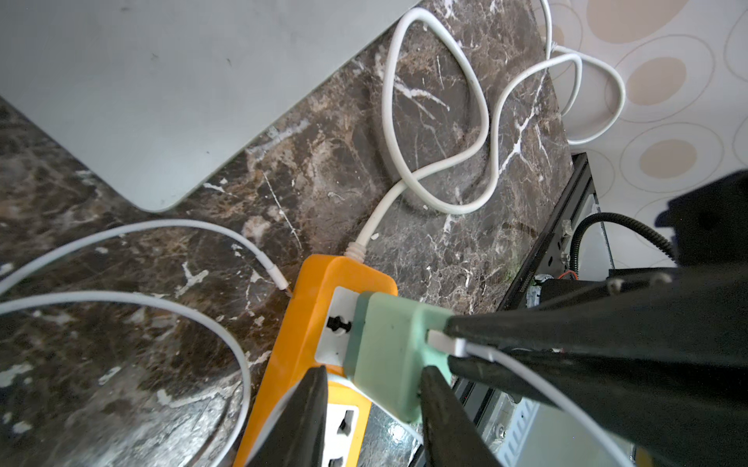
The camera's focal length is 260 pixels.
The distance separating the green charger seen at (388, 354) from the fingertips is 0.011 metres.
